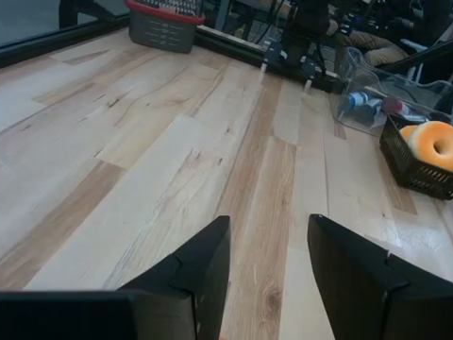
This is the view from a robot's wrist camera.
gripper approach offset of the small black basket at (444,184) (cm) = 30.8
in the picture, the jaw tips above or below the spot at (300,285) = above
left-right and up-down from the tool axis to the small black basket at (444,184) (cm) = 27.3 right / 10.8 down
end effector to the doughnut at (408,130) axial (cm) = 37.4
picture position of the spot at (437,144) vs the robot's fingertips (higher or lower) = higher
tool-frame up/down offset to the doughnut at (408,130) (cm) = 4.4 down
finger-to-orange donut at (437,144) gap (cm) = 41.2
